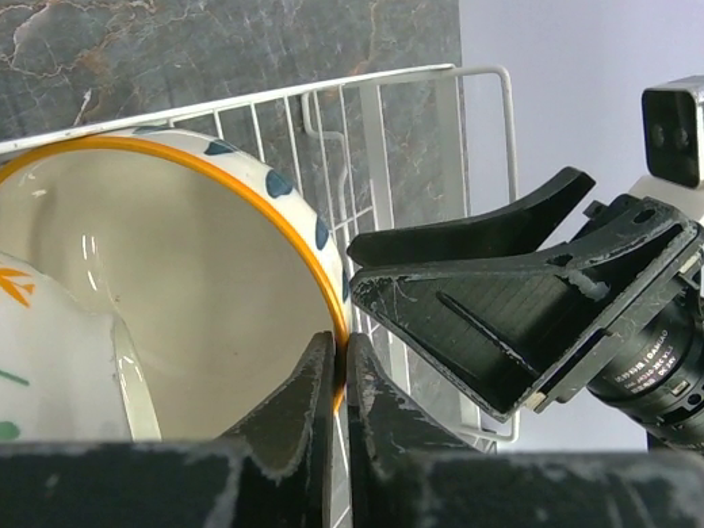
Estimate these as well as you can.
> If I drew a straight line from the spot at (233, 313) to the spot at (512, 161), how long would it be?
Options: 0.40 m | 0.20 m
0.20 m
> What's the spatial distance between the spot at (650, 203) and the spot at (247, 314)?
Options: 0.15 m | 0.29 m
0.15 m
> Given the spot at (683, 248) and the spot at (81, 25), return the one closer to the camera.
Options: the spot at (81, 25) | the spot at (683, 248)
the spot at (683, 248)
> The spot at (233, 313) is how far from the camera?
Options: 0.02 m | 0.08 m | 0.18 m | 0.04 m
0.18 m
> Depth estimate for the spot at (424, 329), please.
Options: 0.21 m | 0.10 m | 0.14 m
0.21 m
